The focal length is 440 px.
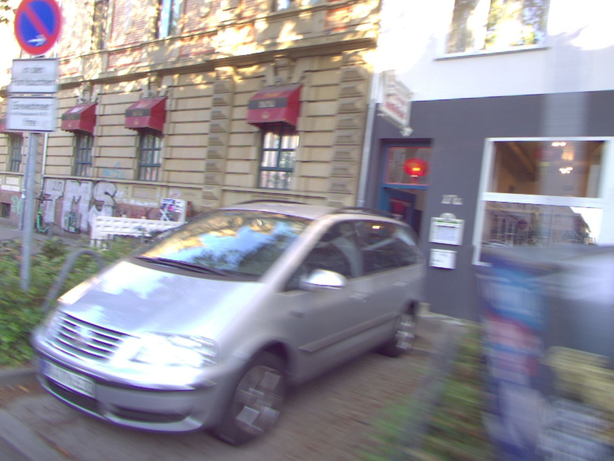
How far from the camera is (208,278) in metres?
3.15

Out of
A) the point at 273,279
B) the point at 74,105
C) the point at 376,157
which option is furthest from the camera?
the point at 74,105

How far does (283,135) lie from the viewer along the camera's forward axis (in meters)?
10.3

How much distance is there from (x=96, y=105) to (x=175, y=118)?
12.8 feet

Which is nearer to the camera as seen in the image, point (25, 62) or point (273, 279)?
point (273, 279)

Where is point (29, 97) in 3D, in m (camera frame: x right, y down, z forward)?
(-2.59, -1.20, 4.37)

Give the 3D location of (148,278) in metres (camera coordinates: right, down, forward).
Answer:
(-1.13, 0.33, 3.24)

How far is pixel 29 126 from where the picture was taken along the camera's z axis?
4.31 meters

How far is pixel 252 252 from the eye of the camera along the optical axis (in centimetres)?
333

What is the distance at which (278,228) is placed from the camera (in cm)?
408

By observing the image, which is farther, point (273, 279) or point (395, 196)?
point (395, 196)

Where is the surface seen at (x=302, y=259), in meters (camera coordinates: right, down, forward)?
(-0.03, 0.23, 3.47)

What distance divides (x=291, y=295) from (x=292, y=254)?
1.12 ft

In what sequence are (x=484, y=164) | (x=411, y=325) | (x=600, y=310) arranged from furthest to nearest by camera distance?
(x=484, y=164) > (x=411, y=325) > (x=600, y=310)

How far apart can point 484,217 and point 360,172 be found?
2.62 m

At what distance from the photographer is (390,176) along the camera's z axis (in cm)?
1016

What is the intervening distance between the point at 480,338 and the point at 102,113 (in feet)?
43.2

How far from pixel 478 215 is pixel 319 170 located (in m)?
3.51

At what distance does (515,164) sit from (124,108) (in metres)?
11.5

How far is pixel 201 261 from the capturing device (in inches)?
143

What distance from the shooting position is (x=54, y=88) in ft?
13.8

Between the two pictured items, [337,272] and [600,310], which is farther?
[337,272]

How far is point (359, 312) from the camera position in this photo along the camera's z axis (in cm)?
404
